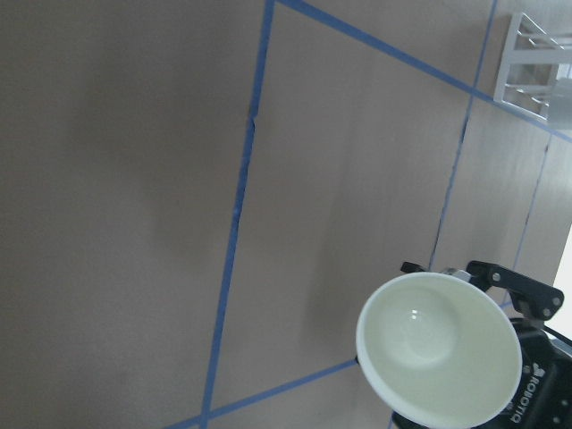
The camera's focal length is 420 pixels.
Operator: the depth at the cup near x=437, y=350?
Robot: 0.256 metres
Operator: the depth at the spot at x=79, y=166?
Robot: 0.276 metres
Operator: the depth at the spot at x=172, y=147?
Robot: 0.313 metres
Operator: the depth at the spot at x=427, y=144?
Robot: 0.518 metres
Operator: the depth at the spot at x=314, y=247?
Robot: 0.434 metres
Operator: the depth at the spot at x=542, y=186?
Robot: 0.780 metres
